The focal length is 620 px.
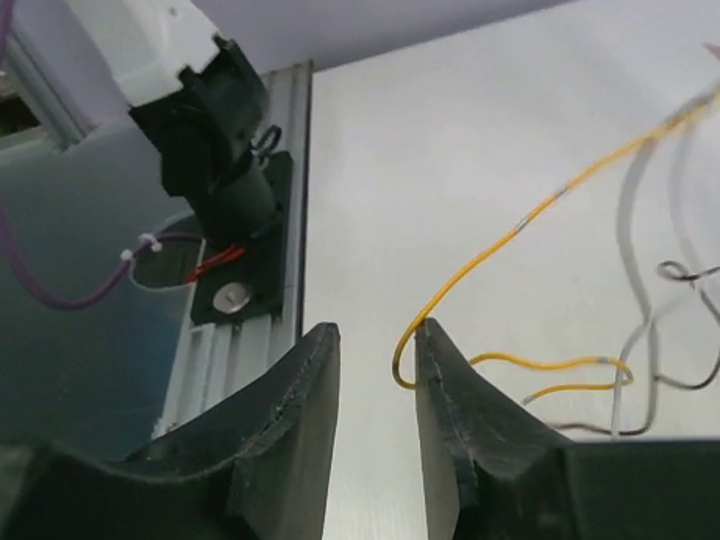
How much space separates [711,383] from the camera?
1.015 ft

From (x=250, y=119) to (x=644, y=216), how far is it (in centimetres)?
27.6

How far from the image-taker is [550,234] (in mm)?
416

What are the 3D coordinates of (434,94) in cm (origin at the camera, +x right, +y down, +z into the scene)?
(7.3, -17.0, 58.9)

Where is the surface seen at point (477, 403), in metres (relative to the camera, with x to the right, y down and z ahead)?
(0.017, 0.020, 0.091)

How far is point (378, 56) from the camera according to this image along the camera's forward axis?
0.678 m

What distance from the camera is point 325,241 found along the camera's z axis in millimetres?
483

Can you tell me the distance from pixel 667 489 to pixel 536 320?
1.154ft

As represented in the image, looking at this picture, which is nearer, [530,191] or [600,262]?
[600,262]

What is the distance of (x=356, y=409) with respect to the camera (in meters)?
0.367

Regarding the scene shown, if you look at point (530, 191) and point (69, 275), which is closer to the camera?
point (530, 191)

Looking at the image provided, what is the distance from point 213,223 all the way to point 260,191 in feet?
0.142

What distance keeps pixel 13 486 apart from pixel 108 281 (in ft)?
1.663

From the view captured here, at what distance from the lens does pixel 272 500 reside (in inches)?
3.08

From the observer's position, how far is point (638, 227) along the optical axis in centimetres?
39.7

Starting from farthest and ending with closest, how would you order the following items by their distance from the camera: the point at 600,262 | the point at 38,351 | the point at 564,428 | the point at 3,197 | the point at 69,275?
the point at 3,197
the point at 69,275
the point at 38,351
the point at 600,262
the point at 564,428

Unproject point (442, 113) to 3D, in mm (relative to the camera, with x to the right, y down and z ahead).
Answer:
(76, -144, 561)

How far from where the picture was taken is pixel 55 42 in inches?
26.31

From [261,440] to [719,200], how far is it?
40.5cm

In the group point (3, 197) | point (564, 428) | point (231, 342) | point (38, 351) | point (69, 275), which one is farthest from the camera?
point (3, 197)

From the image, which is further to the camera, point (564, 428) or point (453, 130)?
point (453, 130)

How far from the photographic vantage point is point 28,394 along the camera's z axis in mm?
465

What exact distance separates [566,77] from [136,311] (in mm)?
418
